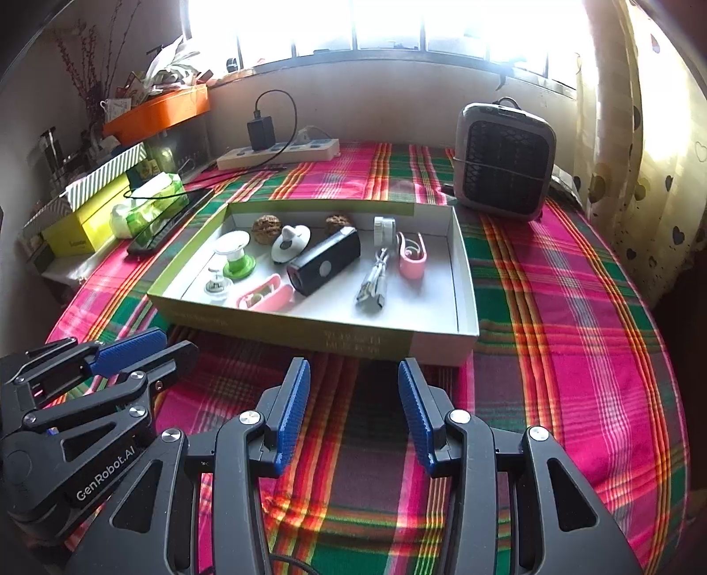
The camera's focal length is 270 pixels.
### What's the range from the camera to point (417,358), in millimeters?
about 158 millimeters

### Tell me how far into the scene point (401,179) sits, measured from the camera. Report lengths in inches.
about 14.1 inches

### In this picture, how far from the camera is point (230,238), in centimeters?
about 22.2 centimeters

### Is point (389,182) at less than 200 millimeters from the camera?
no

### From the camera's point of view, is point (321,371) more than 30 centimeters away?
no

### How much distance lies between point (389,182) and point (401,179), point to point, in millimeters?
about 17 millimeters

